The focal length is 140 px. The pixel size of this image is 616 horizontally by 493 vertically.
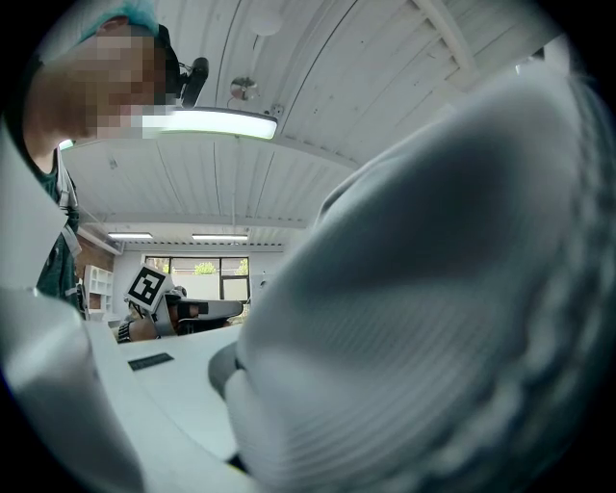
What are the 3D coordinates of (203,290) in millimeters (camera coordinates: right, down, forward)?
(-3108, 1384, 3642)

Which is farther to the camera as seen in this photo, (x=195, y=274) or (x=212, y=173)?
(x=195, y=274)

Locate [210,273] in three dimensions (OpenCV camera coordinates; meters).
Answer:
(-2.991, 0.924, 3.881)

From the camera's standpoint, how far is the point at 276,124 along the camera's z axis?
96.8cm

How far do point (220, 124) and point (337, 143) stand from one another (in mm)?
1300

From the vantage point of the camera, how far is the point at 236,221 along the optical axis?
276.4cm

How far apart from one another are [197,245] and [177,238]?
65.8 centimetres

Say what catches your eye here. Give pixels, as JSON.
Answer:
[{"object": "cloth", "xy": [433, 309]}]

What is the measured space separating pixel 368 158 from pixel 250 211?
7.466ft

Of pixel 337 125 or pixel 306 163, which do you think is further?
pixel 306 163

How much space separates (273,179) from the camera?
2.054m

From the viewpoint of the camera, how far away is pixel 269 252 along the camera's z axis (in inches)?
184.76

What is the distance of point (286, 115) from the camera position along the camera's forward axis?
3.800 ft

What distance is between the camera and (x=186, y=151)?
1.248 m

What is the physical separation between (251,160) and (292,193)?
92.8 centimetres

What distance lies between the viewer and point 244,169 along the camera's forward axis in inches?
69.83

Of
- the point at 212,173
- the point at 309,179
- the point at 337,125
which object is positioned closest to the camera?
the point at 337,125

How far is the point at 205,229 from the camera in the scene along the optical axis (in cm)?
314.3
